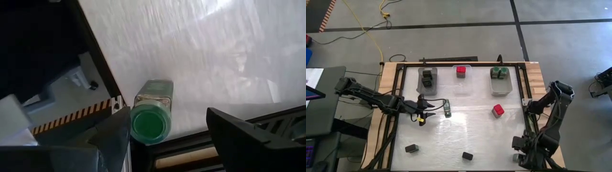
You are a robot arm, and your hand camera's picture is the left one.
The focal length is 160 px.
Question: Quick sanity check: is the dark frame rail @ (95, 62) closer than 30 cm to the end effector tips? Return a boolean.
Answer: True

